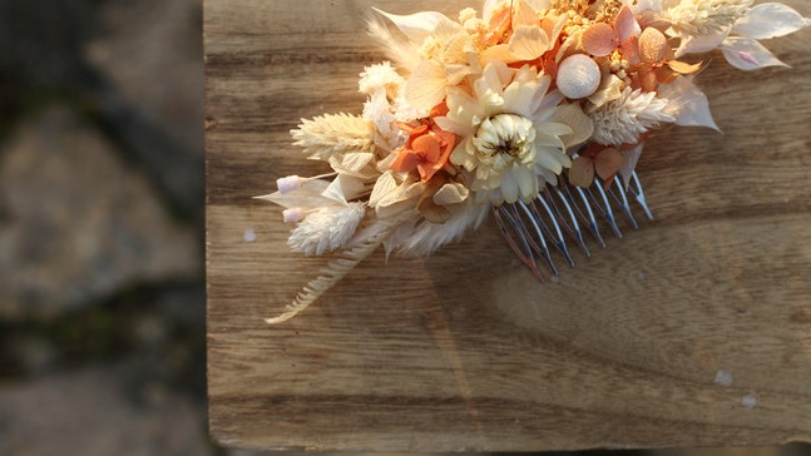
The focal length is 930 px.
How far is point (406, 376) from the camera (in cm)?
27.6
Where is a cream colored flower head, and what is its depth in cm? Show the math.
Position in the image: (508, 133)
Edges: (500, 63), (515, 201)
Apparent size = √((515 - 500)² + (201 - 63)²) = 139 px
Physical size ≈ 3.5 cm
Distance from the camera = focal length · physical size / apparent size = 930 · 3.5 / 139 = 23.4 cm
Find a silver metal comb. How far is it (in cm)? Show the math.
Position in the image: (568, 219)
Edges: (507, 241), (644, 193)
Apparent size = √((644 - 507)² + (241 - 193)²) = 145 px
Physical size ≈ 4.3 cm
Distance from the camera = focal length · physical size / apparent size = 930 · 4.3 / 145 = 27.6 cm
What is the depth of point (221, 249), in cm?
27.7
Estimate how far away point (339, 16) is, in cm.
27.3
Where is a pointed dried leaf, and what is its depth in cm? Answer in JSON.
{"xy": [770, 21], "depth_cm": 26.0}
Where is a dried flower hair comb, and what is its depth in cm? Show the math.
Position in the image: (520, 114)
Edges: (291, 234), (784, 5)
Apparent size = √((784 - 291)² + (234 - 5)²) = 544 px
Physical size ≈ 14.6 cm
Distance from the camera = focal length · physical size / apparent size = 930 · 14.6 / 544 = 25.0 cm
